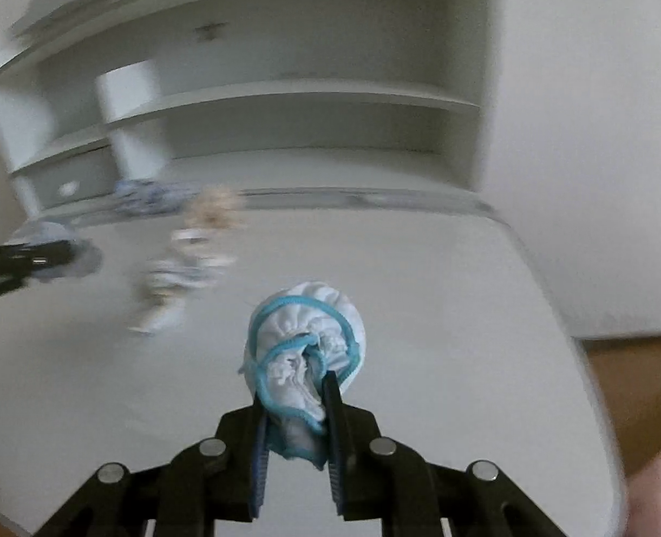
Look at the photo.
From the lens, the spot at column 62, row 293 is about 27.3 centimeters away.
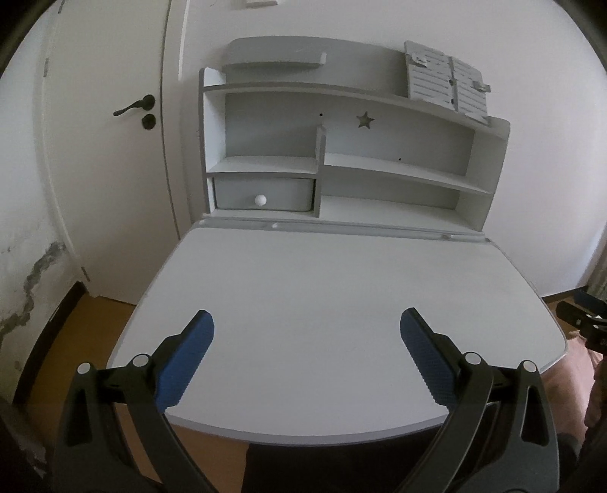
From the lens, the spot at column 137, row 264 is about 81.5 centimeters away.
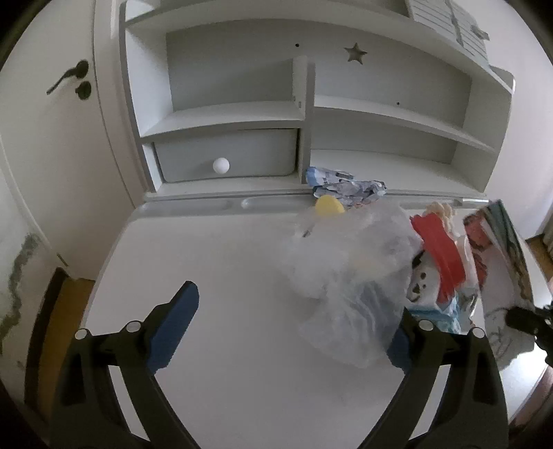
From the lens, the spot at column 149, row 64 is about 22.4 centimeters away.
